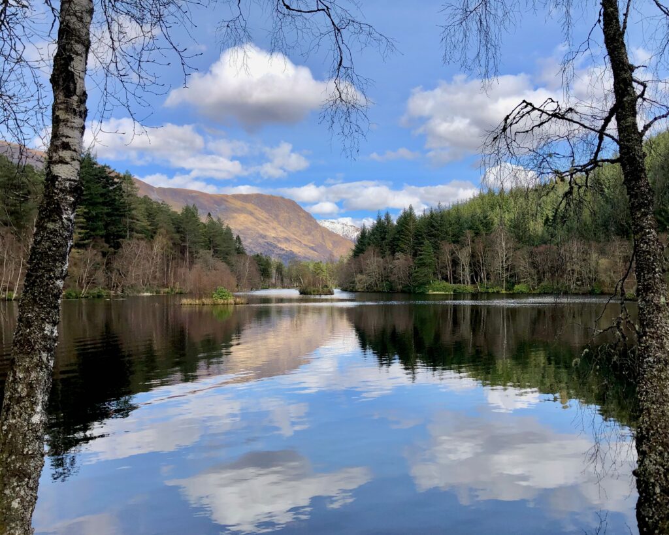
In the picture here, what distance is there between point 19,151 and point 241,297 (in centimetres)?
6132

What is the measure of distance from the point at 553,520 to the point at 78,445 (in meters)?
8.06

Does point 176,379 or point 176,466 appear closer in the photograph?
point 176,466

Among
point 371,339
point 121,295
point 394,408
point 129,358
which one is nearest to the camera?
point 394,408

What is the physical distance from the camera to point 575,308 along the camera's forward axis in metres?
36.5

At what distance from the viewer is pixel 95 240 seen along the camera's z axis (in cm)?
7300

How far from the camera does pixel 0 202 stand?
4.22m

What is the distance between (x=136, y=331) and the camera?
25688 mm

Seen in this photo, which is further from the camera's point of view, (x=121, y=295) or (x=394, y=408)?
(x=121, y=295)

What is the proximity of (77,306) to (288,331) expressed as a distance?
29.4 meters

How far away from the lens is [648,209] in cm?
399

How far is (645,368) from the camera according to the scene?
389cm

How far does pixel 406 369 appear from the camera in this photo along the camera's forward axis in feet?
49.9

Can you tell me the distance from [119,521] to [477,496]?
15.9 feet

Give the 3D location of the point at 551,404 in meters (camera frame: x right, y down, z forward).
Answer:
(5.31, 3.36, 10.69)

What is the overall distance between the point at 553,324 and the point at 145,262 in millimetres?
67957

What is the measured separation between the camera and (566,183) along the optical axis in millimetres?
5137

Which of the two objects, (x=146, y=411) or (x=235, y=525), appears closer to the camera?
(x=235, y=525)

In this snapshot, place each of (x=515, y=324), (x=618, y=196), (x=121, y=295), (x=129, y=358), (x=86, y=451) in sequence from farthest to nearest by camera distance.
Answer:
(x=121, y=295) > (x=515, y=324) > (x=129, y=358) > (x=86, y=451) > (x=618, y=196)

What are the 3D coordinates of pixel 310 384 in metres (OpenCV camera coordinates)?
(-0.71, 3.47, 12.97)

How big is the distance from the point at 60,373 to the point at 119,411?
5.29 m

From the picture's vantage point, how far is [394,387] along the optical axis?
492 inches

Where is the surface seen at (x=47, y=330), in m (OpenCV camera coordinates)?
(-2.09, 0.46, 3.18)
